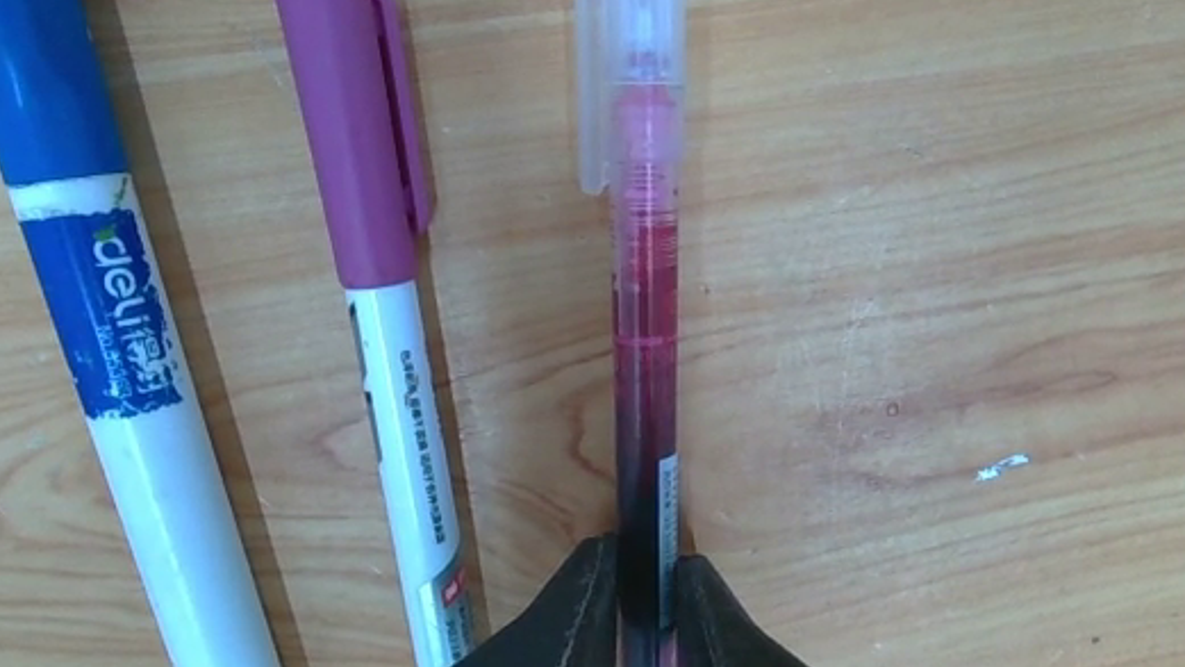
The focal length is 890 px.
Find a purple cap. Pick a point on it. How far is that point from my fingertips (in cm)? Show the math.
Where the fingertips would meet: at (642, 562), depth ≈ 14.9 cm
Purple cap: at (342, 17), depth ≈ 11.2 cm
Ahead = object depth - fingertip depth = 11.2 - 14.9 = -3.7 cm
Right of the fingertips ≈ -3.8 cm
Down from the fingertips ≈ -7.4 cm
Distance = √(ahead² + right² + down²) = √((-3.7)² + (-3.8)² + (-7.4)²) = 9.1 cm
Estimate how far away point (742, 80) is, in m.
0.126
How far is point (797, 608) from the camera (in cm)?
15.6
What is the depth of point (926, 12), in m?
0.124
